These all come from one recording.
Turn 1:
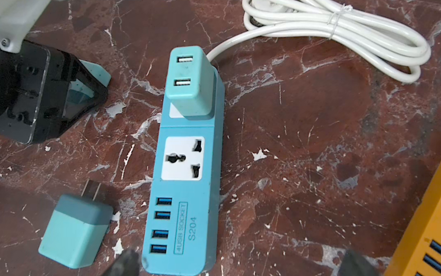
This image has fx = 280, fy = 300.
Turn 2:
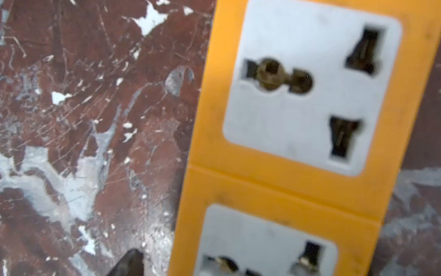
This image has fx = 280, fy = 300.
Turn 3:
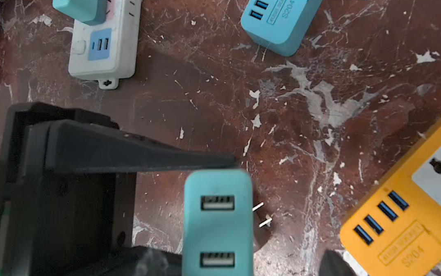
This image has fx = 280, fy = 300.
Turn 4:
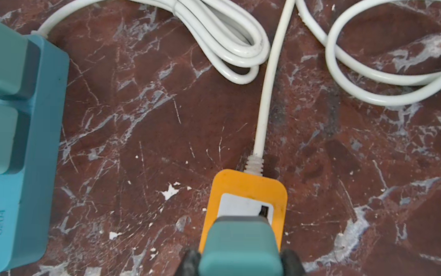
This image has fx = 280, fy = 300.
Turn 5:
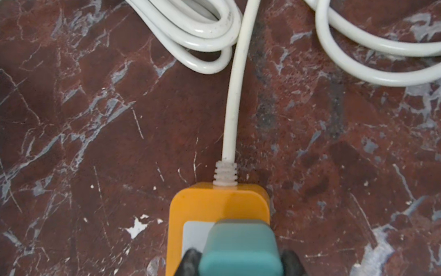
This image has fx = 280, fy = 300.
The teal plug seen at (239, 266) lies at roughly 8.5 cm from the camera.
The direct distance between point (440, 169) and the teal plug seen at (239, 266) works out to 13.6 cm.
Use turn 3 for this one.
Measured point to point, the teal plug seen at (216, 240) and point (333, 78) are 17.9 cm apart.
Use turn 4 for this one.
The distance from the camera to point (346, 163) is 20.6 cm.
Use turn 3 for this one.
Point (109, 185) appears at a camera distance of 16.6 cm.
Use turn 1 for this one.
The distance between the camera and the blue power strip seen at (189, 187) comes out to 22.6 cm.
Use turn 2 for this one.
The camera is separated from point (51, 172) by 12.6 cm.
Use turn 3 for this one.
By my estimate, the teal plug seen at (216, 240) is 10.3 cm from the camera.
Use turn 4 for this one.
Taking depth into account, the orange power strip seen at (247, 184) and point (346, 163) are 8.1 cm apart.
